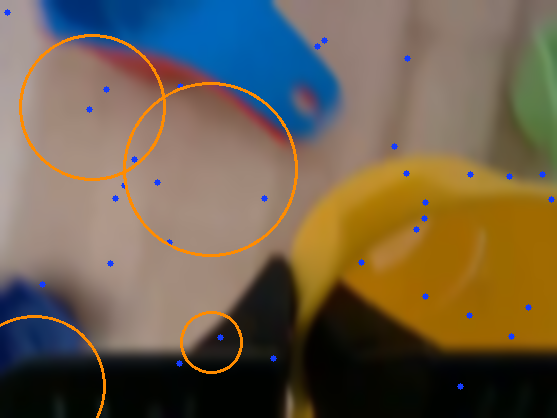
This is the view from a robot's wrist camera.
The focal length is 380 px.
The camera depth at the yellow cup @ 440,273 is 126 millimeters.
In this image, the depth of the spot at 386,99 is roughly 189 millimeters.
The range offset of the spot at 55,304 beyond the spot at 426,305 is 45 millimeters.
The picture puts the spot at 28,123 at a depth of 199 millimeters.
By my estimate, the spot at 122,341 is 192 millimeters from the camera.
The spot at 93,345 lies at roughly 193 millimeters from the camera.
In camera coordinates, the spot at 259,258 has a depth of 189 millimeters.
